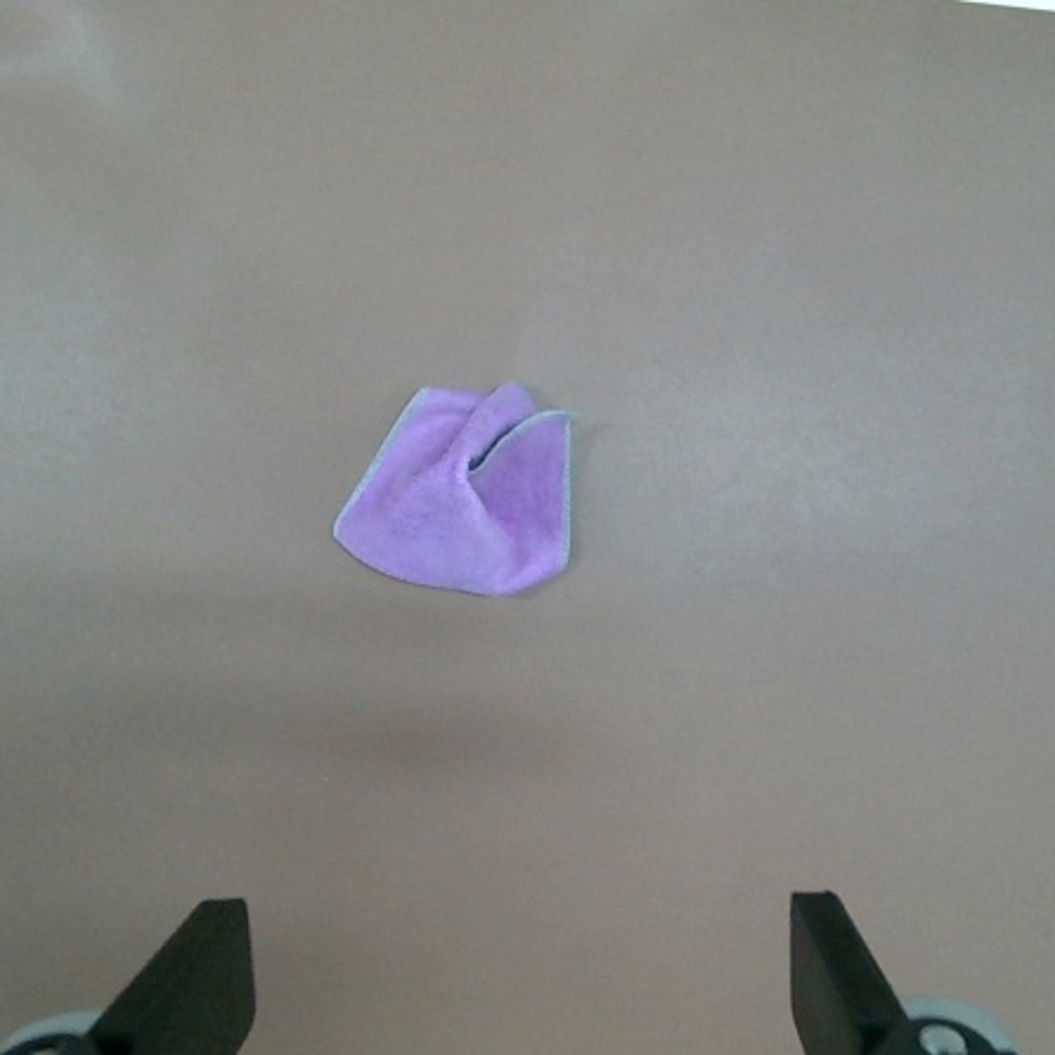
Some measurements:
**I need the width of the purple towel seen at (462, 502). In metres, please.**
approximately 0.138m

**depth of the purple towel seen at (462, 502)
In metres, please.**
approximately 0.569m

